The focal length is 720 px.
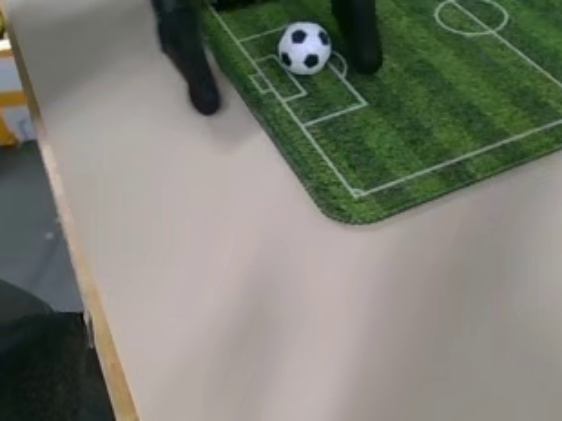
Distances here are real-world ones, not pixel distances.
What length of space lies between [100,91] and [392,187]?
0.493 ft

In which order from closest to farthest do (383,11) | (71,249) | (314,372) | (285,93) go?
(314,372) → (71,249) → (285,93) → (383,11)

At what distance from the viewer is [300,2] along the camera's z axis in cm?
37.2

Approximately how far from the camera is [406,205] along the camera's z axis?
0.836 feet

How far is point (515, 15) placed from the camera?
340 mm

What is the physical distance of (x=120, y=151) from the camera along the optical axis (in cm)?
30.2

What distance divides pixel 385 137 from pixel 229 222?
0.236ft

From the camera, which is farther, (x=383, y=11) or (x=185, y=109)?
(x=383, y=11)

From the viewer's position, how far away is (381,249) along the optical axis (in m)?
0.243

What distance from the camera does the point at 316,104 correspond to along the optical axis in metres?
0.307

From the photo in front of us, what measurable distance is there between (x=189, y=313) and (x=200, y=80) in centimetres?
11.4

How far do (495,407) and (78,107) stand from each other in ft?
0.744

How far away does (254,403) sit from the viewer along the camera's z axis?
8.07 inches

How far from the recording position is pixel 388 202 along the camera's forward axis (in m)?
0.257

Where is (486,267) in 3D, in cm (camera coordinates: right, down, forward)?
(6.7, 1.9, 23.0)

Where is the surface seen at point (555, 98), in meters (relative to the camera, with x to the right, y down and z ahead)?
(0.111, -0.045, 0.289)

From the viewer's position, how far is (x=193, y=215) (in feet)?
0.880

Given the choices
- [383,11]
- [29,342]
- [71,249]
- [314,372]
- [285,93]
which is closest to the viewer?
[29,342]

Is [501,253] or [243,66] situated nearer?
[501,253]

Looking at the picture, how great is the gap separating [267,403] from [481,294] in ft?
0.247

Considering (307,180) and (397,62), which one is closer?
(307,180)

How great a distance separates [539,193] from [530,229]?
19mm

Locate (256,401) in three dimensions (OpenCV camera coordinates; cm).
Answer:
(-0.7, 5.6, 20.5)
